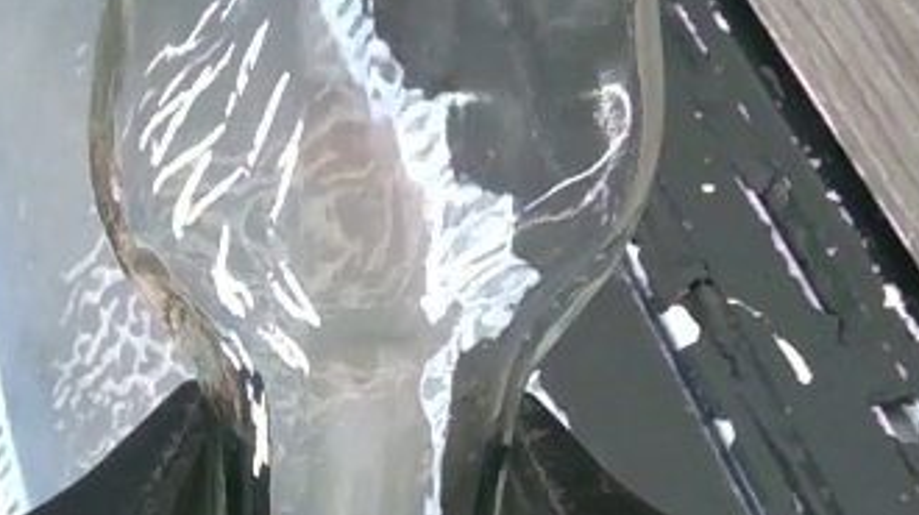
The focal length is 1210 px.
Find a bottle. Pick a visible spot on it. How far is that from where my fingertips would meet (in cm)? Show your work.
Where the fingertips would meet: pixel (353, 409), depth ~ 14.9 cm
Bottle: pixel (380, 101), depth ~ 11.6 cm
Forward = object depth - fingertip depth = 11.6 - 14.9 = -3.3 cm
Right of the fingertips ~ 0.3 cm
Down from the fingertips ~ -3.3 cm
Distance = sqrt(forward**2 + right**2 + down**2) = sqrt((-3.3)**2 + 0.3**2 + (-3.3)**2) = 4.7 cm
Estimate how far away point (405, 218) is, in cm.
11.5
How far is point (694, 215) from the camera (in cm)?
31.2
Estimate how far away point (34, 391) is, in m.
0.633
